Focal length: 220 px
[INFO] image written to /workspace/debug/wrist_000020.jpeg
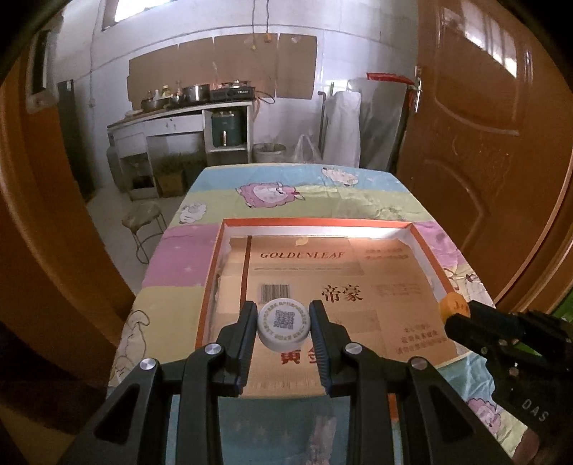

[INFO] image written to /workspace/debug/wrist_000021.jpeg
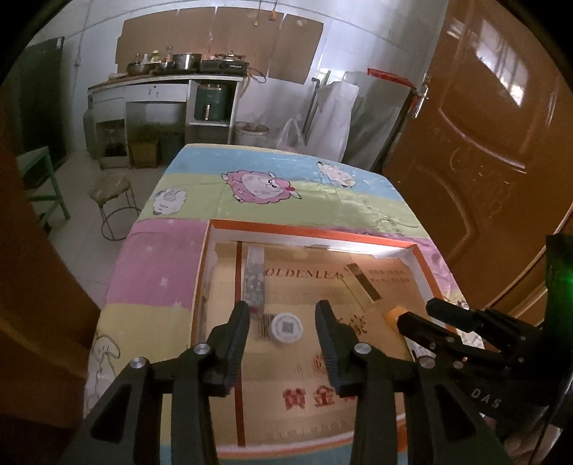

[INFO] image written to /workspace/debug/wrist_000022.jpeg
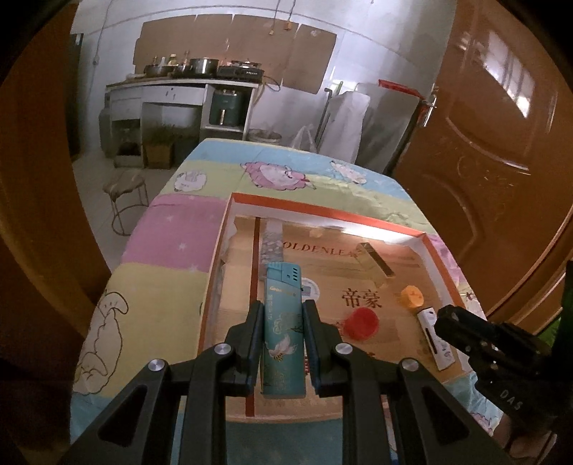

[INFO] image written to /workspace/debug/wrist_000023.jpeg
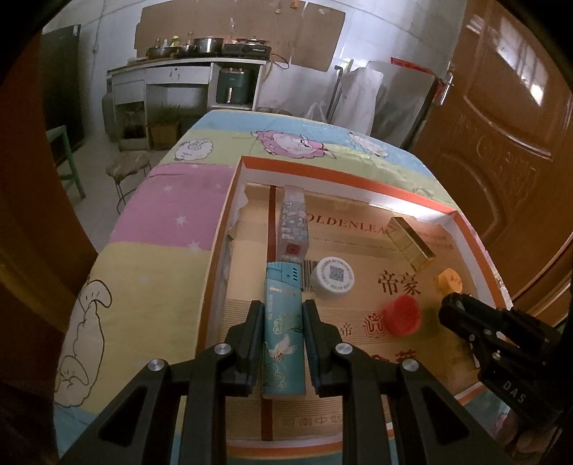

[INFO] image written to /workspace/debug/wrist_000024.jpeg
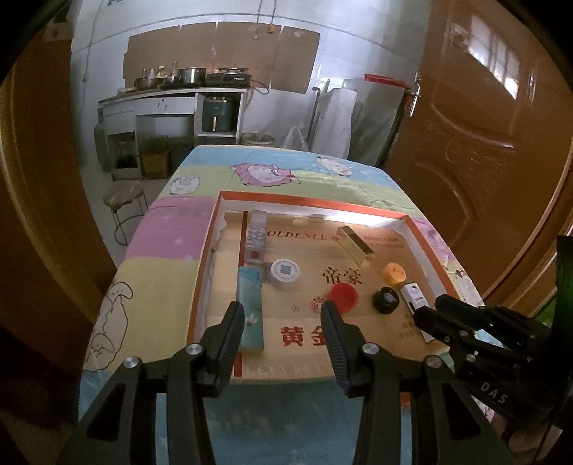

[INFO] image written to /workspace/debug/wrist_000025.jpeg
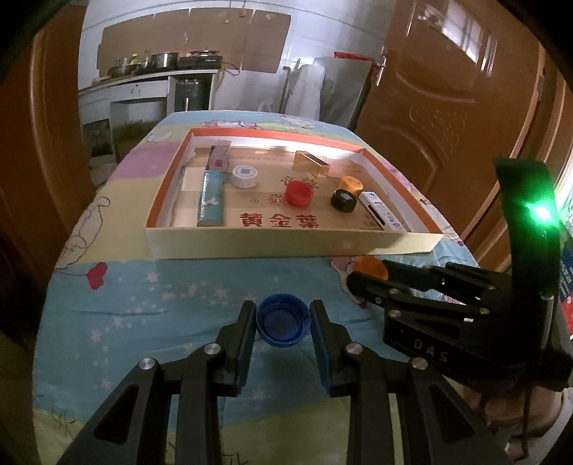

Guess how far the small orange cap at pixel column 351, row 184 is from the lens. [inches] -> 10.4 in or so.
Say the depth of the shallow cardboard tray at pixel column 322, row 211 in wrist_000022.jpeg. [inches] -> 10.7 in or so.
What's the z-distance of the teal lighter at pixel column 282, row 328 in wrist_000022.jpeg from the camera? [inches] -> Maybe 4.4 in.
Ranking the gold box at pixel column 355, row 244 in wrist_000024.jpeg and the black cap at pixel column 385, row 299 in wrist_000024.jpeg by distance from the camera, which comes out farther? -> It's the gold box.
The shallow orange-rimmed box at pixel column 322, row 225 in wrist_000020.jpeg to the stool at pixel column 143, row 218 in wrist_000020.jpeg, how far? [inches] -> Straight line: 43.0 in.
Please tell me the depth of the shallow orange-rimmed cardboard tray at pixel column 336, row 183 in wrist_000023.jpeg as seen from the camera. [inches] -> Looks like 8.7 in.
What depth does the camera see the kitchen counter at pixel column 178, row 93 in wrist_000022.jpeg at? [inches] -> Approximately 42.6 in.
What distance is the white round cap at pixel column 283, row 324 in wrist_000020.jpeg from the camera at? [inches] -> The white round cap at pixel column 283, row 324 in wrist_000020.jpeg sits about 4.5 in away.
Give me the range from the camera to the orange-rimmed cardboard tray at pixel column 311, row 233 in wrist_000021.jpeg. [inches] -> 10.4 in from the camera.
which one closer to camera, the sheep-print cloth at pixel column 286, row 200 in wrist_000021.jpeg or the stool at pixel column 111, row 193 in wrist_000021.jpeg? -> The nearer one is the sheep-print cloth.
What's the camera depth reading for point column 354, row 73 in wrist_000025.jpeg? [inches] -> Approximately 40.3 in.
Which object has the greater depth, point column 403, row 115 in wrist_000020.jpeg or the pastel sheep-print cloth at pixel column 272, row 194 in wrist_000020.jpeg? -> Point column 403, row 115 in wrist_000020.jpeg.
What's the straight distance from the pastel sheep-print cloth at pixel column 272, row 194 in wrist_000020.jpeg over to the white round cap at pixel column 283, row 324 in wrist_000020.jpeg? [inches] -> Close to 13.5 in.
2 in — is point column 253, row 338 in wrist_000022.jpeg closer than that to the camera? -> no
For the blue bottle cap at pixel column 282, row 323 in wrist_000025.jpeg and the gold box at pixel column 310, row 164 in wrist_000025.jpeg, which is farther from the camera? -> The farther one is the gold box.
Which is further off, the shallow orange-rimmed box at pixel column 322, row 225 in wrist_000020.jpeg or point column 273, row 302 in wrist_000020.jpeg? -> I'd go with the shallow orange-rimmed box at pixel column 322, row 225 in wrist_000020.jpeg.
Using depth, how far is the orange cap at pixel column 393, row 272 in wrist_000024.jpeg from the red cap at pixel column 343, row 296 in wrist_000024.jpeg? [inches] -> The distance is about 3.3 in.
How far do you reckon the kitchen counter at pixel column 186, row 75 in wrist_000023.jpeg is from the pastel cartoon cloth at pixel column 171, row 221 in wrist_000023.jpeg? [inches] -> That's roughly 58.8 in.
